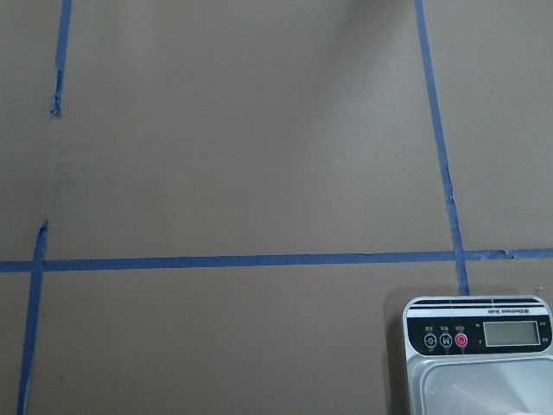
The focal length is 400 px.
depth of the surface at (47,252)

14.3 inches

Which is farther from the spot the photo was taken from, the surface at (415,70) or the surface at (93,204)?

the surface at (415,70)

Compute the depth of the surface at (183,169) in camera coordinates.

15.6 inches

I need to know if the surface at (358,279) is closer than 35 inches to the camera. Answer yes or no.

yes

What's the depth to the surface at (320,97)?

17.1 inches

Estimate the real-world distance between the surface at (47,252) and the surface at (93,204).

2.3 inches

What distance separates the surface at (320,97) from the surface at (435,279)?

8.8 inches

